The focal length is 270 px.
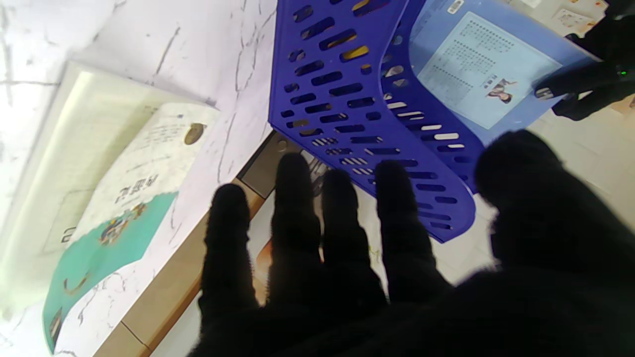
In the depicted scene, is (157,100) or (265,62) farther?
(265,62)

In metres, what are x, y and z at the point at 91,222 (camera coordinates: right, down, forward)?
(-0.204, 0.041, 0.251)

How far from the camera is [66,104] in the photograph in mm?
170

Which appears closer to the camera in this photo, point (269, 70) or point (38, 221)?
point (38, 221)

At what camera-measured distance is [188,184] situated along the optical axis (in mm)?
374

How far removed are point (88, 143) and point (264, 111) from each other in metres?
0.262

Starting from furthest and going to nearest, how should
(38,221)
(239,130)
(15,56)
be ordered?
1. (239,130)
2. (38,221)
3. (15,56)

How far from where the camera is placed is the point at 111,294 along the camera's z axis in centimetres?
36.9

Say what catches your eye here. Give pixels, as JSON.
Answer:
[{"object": "holder", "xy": [356, 99]}]

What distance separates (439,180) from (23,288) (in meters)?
0.398

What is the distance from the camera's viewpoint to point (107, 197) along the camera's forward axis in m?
0.248

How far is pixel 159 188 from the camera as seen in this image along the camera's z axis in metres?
0.316

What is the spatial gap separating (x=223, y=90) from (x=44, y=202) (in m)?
0.192

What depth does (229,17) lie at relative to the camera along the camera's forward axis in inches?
9.89

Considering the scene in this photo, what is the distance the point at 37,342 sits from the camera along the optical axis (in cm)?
28.4

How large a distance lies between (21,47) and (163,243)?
0.336 meters

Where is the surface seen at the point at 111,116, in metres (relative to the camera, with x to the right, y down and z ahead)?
(-0.151, -0.048, 0.204)

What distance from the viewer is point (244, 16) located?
26.7cm
